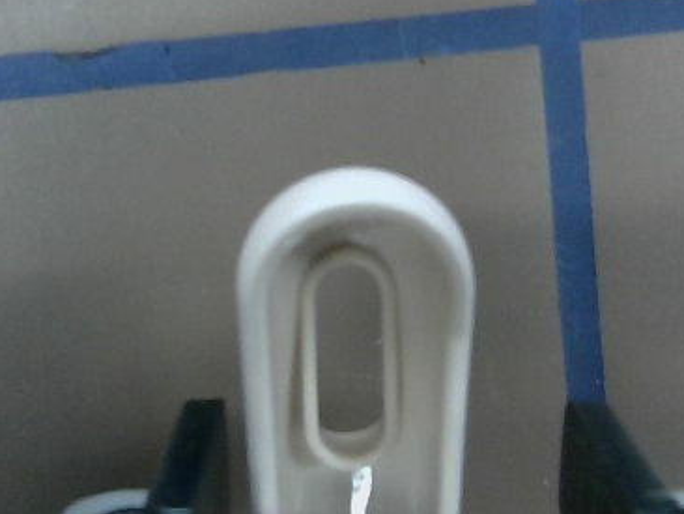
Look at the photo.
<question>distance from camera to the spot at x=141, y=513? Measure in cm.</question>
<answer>10.8 centimetres</answer>
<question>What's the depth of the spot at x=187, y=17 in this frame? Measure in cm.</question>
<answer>19.3 centimetres</answer>
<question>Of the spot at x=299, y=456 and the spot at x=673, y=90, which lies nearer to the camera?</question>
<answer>The spot at x=299, y=456</answer>
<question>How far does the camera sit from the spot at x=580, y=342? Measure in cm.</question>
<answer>20.5 centimetres</answer>
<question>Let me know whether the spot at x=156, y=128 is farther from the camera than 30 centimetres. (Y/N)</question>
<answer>N</answer>
